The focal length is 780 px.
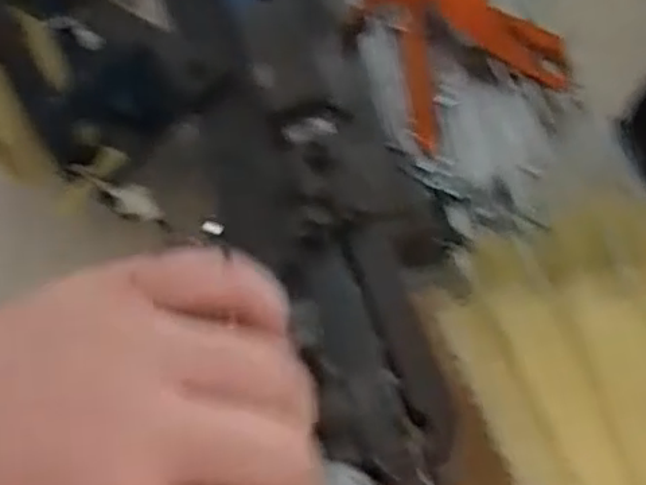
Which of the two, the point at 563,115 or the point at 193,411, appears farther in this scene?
the point at 563,115

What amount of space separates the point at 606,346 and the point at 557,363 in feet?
0.075

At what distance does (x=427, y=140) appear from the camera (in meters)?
0.444

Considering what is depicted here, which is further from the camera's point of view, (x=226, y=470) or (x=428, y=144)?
(x=428, y=144)

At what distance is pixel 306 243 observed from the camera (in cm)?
29.0

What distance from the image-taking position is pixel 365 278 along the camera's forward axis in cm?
27.9

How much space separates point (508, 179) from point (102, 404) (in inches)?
11.99

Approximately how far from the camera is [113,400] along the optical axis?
18.8cm

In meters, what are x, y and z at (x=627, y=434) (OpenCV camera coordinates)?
(0.120, 0.076, 0.301)

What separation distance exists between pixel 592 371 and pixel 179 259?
0.600ft

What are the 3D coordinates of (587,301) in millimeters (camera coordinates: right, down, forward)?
(106, 24, 305)

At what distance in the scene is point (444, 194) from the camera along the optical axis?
0.432 metres

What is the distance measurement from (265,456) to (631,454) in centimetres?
17.9

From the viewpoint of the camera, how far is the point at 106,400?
7.38 inches

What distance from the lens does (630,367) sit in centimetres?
29.8

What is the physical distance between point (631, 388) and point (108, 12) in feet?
1.247

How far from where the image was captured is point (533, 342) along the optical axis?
323mm

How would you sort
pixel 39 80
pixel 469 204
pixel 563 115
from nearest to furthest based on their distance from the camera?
pixel 39 80 → pixel 469 204 → pixel 563 115

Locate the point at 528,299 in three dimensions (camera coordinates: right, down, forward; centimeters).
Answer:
(8.6, 2.4, 32.2)

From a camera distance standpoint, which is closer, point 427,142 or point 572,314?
point 572,314

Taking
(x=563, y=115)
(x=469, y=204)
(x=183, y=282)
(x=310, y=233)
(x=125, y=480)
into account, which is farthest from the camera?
(x=563, y=115)

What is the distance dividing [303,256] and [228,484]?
118mm

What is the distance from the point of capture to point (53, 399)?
0.188 m
